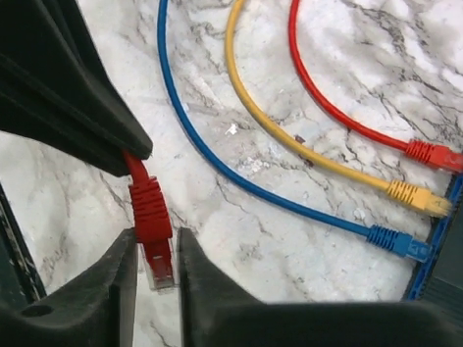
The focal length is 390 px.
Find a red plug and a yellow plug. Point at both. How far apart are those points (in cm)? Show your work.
Red plug: at (437, 157), depth ~ 22.8 cm
Yellow plug: at (413, 196), depth ~ 22.6 cm
Gap in the image plane ~ 2.8 cm
Depth gap = 22.8 - 22.6 = 0.2 cm
Distance = sqrt(gap in the image plane**2 + depth gap**2) = sqrt(2.8**2 + 0.2**2) = 2.8 cm
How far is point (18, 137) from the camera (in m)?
0.310
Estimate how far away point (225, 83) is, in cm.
28.3
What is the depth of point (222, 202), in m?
0.266
